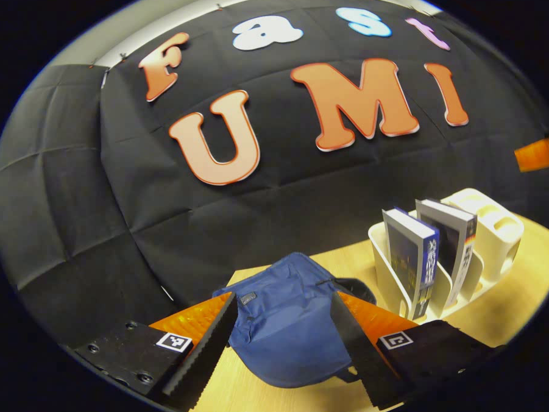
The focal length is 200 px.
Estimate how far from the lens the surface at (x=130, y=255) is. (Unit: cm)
About 55.7 centimetres
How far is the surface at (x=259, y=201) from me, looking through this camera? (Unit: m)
About 0.637 metres
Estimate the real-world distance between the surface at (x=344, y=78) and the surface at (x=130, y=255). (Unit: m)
About 0.983 metres
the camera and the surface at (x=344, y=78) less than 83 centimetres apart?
Yes
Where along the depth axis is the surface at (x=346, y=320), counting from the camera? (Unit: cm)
About 10.1 centimetres
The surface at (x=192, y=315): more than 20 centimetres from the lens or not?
No
